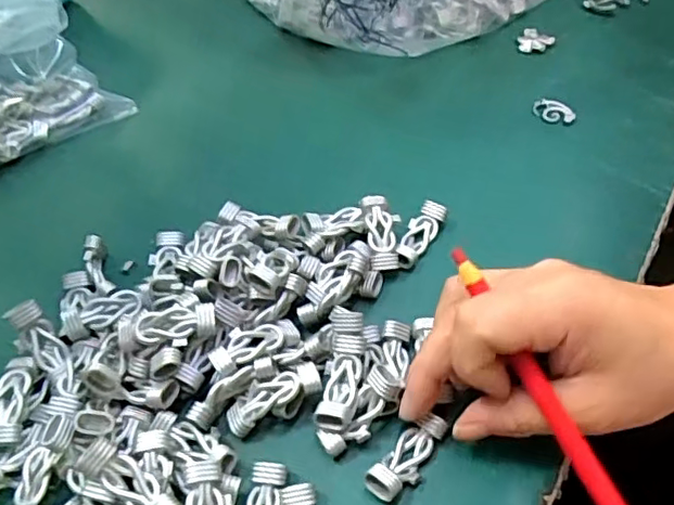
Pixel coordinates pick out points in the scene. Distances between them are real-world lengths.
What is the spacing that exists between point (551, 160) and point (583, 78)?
83mm

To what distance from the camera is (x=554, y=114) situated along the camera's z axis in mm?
410

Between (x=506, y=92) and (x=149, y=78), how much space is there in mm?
262

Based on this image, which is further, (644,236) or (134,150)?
(134,150)

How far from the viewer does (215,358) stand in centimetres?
29.8

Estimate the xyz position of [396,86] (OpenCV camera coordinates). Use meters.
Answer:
(0.042, -0.117, 0.443)

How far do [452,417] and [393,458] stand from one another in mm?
32

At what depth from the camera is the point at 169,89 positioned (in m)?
0.472

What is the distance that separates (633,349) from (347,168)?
8.37 inches

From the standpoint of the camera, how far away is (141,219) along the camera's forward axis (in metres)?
0.396

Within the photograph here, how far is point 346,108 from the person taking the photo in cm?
43.5

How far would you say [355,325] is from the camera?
30.4 cm

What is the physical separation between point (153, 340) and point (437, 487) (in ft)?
0.472

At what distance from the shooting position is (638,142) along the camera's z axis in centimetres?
39.2

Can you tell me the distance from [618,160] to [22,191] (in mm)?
375

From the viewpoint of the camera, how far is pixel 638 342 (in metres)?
0.235

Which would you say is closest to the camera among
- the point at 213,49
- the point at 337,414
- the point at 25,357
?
the point at 337,414

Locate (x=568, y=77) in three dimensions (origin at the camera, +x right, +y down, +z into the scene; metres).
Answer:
(0.161, -0.122, 0.432)

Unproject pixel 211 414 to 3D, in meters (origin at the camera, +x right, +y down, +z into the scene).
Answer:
(-0.057, 0.074, 0.290)

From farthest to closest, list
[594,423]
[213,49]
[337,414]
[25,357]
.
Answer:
[213,49], [25,357], [337,414], [594,423]

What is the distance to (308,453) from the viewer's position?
28.5 centimetres

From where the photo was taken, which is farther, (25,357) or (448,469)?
(25,357)

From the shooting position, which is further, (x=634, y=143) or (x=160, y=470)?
(x=634, y=143)
